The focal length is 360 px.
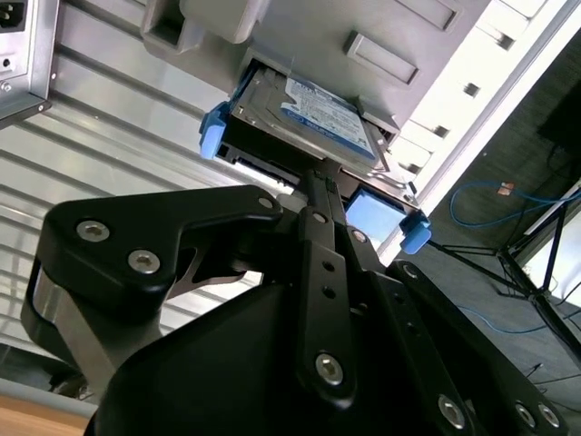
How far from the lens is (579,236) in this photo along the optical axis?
1.132 metres

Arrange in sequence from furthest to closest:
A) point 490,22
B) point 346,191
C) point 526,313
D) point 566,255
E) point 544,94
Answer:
point 526,313 > point 566,255 > point 544,94 > point 490,22 > point 346,191

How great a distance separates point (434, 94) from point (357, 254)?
23.5 centimetres

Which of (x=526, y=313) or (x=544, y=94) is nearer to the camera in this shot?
(x=544, y=94)

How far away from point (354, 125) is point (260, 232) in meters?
0.147

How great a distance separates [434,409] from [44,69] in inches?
13.81

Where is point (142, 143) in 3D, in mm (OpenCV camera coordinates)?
(-135, -66, 327)

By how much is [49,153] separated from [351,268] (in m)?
0.341

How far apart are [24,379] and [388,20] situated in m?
2.257

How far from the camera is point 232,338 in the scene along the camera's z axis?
7.0 cm

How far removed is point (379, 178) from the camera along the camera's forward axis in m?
0.178

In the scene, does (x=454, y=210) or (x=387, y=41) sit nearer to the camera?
(x=387, y=41)

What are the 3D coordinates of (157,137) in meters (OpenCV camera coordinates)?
(-0.119, -0.071, 0.323)

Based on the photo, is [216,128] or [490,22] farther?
[490,22]

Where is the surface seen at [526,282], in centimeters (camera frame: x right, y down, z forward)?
(70.7, 19.9, 106.0)

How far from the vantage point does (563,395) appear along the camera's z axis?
71.85 inches

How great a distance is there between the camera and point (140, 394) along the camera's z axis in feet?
0.177

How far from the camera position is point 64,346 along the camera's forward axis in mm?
83

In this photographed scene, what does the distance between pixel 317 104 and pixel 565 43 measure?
0.677 feet

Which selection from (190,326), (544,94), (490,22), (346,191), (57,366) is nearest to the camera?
(190,326)

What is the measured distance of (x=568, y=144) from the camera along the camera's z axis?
3.580 feet

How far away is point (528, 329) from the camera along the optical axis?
157.1 centimetres

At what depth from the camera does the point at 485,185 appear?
1.224 metres
